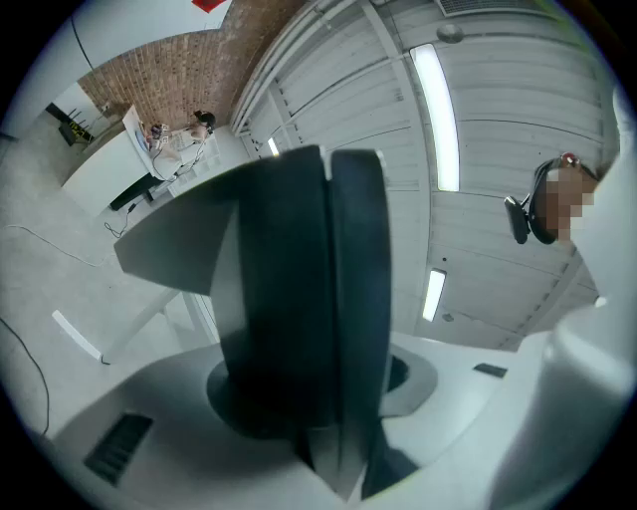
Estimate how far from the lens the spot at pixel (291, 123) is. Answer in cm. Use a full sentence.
Looking through the camera, the spot at pixel (291, 123) is about 215.2 cm away.
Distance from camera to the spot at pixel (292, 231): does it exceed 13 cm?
No
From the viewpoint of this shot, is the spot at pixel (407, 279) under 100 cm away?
No
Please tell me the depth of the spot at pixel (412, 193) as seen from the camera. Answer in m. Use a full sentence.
The spot at pixel (412, 193) has a depth from the camera of 1.646 m.
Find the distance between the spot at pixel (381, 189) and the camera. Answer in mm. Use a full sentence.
From the lens, the spot at pixel (381, 189) is about 90 mm away.
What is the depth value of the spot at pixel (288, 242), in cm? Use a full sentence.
The camera sees the spot at pixel (288, 242) at a depth of 8.9 cm.
